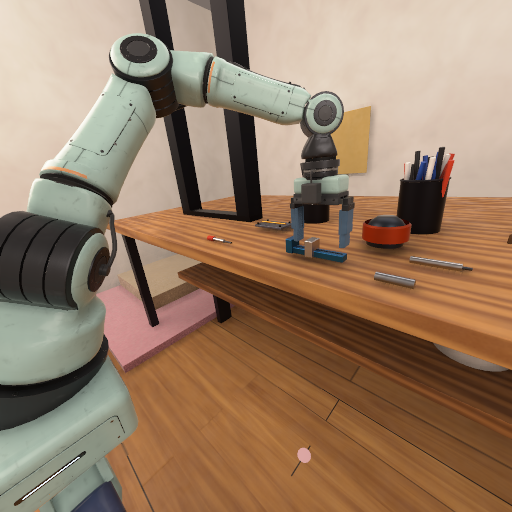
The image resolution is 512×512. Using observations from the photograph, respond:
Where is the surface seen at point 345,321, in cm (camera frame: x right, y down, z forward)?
(31.8, 23.3, 83.0)

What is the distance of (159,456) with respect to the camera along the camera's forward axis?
885 millimetres

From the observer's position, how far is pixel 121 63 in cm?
33.9

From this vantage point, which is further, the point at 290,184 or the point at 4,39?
the point at 290,184

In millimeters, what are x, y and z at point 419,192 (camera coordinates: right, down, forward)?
(417, -162, 596)

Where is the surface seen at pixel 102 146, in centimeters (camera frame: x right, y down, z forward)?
(-20.6, -14.7, 31.4)

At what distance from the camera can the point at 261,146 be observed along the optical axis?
273.2cm

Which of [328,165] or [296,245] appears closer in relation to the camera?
[328,165]

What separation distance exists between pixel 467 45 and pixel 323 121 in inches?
75.22

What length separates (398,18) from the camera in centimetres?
160.3

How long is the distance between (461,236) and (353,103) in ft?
6.10

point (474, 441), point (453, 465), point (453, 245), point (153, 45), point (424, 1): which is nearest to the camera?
point (153, 45)

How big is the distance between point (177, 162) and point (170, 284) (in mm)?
1050

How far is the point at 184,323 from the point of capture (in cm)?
157.6

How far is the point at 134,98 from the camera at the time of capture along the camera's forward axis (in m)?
0.34

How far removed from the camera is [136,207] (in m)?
2.33

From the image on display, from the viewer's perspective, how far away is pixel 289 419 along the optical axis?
3.173ft

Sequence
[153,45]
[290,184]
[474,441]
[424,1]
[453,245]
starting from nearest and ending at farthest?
[153,45], [453,245], [474,441], [424,1], [290,184]

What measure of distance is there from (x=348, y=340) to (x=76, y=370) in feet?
2.28

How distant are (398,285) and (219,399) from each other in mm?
1010

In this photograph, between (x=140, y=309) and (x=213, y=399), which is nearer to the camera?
(x=213, y=399)

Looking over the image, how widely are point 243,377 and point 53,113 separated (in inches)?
92.23

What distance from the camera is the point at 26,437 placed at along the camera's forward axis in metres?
0.26
